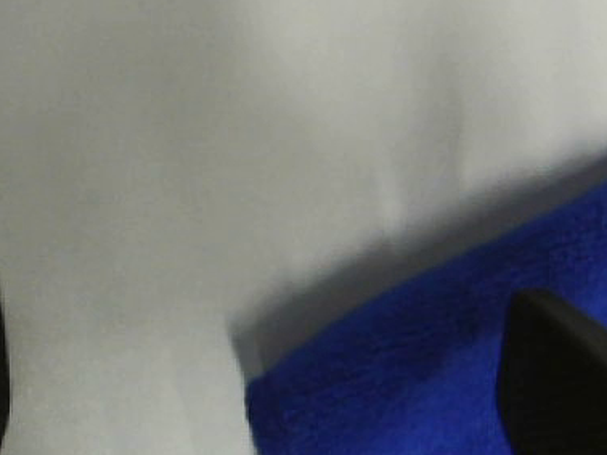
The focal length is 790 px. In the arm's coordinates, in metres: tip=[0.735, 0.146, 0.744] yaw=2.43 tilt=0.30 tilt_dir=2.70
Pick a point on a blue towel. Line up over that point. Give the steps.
Blue towel: pixel (376, 426)
Spot straight below the gripper: (219, 299)
Offset right in the picture ≈ 0.027 m
Offset up in the picture ≈ -0.023 m
Picture right, in the arm's axes = (cos(yaw), sin(yaw)) = (cos(2.43), sin(2.43)) = (-0.757, 0.653)
Picture up, in the arm's axes = (-sin(yaw), cos(yaw)) = (-0.653, -0.757)
Move = offset right × picture right + offset up × picture up = 0.027 × (-0.757, 0.653) + (-0.023) × (-0.653, -0.757) = (-0.005, 0.035) m
Goal = tip + move = (0.735, 0.146) + (-0.005, 0.035) = (0.730, 0.181) m
Distance to move = √((-0.005)² + 0.035²) = 0.035 m
Lined up already (within 0.02 m)? 0.035 ≥ 0.02, so no
